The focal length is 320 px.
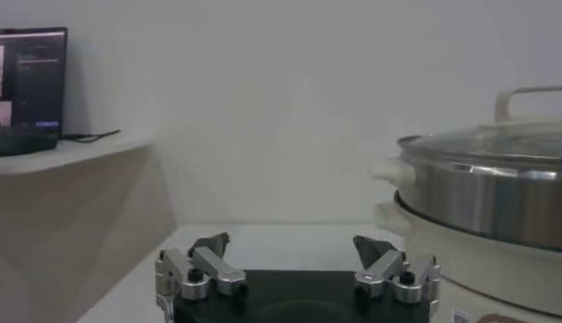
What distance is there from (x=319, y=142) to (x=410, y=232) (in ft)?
1.294

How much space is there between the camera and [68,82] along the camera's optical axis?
0.770m

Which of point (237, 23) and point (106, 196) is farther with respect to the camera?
point (106, 196)

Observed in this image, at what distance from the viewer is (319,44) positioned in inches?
27.92

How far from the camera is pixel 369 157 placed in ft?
2.383

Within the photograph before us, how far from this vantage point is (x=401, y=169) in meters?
0.359

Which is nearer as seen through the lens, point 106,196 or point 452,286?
point 452,286

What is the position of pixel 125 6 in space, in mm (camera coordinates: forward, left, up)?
(738, 361, 360)

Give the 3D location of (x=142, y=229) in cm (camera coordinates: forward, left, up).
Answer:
(79.3, 34.4, -16.9)

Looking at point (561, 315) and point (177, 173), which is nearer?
point (561, 315)

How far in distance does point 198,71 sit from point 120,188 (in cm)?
34.6

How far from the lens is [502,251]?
27.2cm

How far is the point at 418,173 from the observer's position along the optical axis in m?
0.341

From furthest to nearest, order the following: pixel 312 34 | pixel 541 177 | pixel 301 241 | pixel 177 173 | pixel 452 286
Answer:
pixel 177 173 → pixel 312 34 → pixel 301 241 → pixel 452 286 → pixel 541 177

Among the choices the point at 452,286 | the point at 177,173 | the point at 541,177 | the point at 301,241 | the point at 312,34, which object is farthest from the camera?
the point at 177,173

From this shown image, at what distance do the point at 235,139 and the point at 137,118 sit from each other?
0.794ft

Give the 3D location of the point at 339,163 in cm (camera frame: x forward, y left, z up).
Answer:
(73.3, -13.3, -0.4)

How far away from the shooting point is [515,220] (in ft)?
0.867

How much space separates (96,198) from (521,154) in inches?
33.56

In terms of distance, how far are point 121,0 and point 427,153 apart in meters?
0.757

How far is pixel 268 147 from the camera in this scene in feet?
2.439

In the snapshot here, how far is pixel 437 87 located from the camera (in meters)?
0.696

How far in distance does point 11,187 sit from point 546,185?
1.059 m
